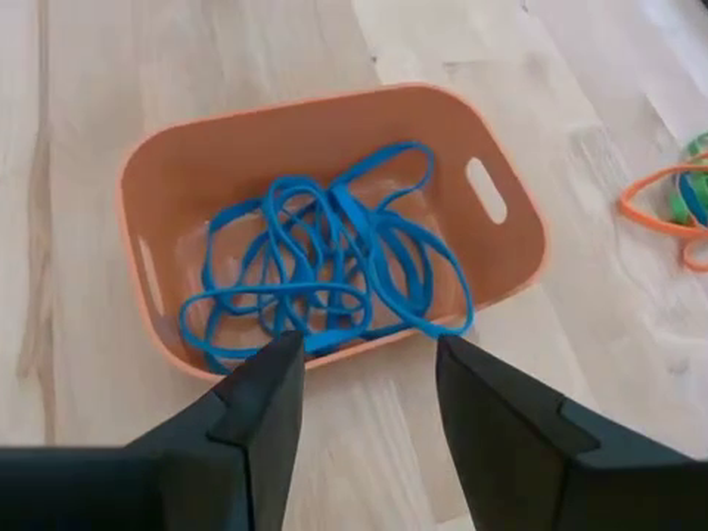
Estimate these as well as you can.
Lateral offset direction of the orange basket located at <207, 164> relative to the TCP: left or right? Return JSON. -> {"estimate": "left"}
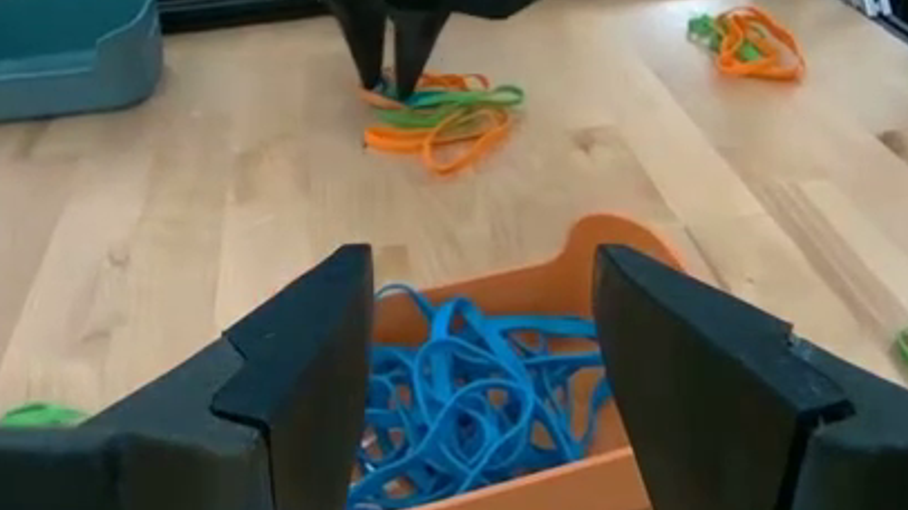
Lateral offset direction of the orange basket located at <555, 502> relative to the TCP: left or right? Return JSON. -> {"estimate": "right"}
